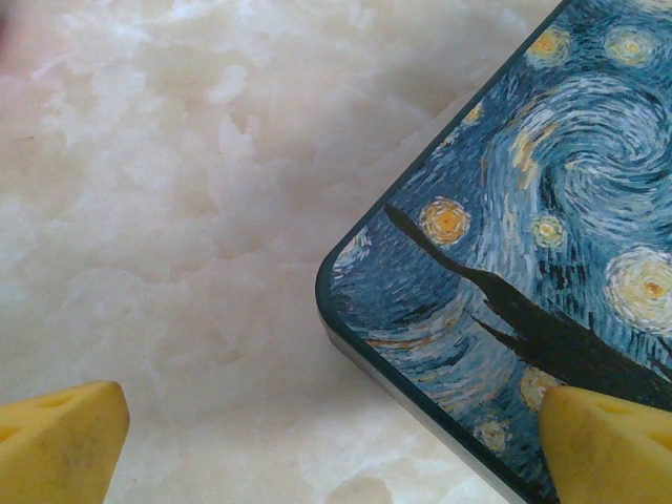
How much distance lies between the point at (x=487, y=114) and the tin at (x=525, y=210), point to point? Roughly is fine. Write numbers in words.
three centimetres
How much distance lies between the point at (x=60, y=427) and the point at (x=308, y=423), point to point? Roughly is fine. Write numbers in words.
eleven centimetres
How much distance lies between the point at (x=503, y=132) and the point at (x=641, y=296), point to point? Roughly is fine. Write numbers in words.
six centimetres
How much distance lies between the point at (x=249, y=244) and the point at (x=163, y=239), point to point? Roughly is fine. Write numbers in words.
four centimetres
distance camera the tin at (x=525, y=210)
Roughly is fine. Write numbers in words.
eleven centimetres
